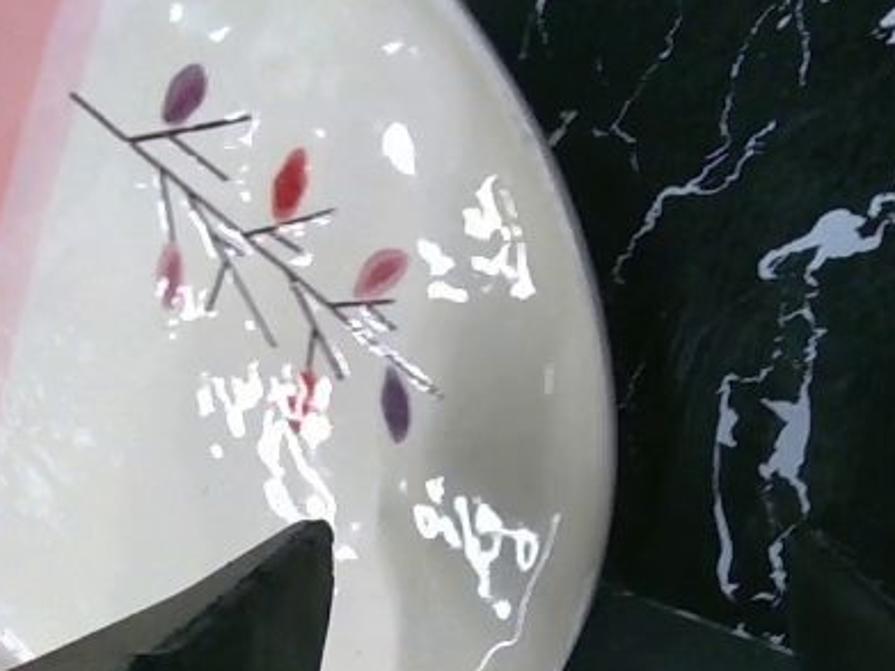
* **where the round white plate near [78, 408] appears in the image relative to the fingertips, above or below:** above
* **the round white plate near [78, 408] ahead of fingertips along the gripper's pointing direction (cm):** 4.8
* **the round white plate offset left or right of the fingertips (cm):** left: 10.2
